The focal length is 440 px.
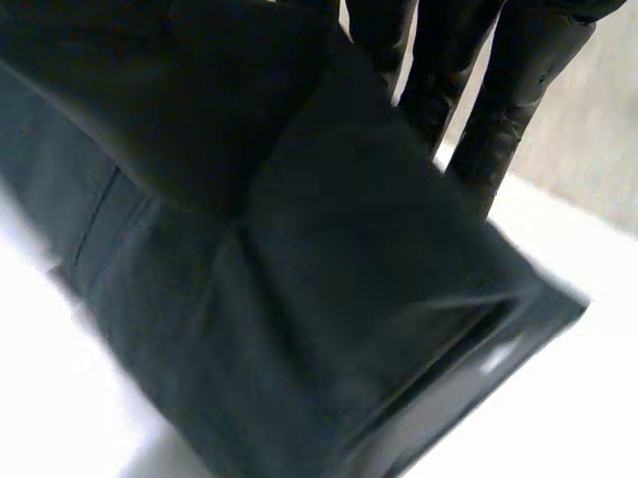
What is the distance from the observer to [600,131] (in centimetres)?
59.6

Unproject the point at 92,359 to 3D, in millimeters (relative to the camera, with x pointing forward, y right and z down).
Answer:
(288, -151, 81)

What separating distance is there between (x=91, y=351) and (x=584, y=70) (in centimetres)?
65.8

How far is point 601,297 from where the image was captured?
0.498 metres

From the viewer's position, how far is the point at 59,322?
297mm

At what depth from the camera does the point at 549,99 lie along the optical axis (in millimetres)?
611

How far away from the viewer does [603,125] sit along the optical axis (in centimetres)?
59.3

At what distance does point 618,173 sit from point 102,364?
66.3 centimetres

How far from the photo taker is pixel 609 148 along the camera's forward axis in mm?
597

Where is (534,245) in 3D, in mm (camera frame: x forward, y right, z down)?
(539, 266, 8)

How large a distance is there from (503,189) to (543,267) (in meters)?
0.151

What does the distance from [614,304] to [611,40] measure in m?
0.338

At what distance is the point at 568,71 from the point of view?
591mm

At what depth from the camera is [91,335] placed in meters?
0.297

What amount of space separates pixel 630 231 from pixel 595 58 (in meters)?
0.244

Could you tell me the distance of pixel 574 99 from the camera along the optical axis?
1.965ft

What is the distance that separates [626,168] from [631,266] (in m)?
0.139

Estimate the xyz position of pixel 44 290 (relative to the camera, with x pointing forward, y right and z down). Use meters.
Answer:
(0.307, -0.195, 0.036)
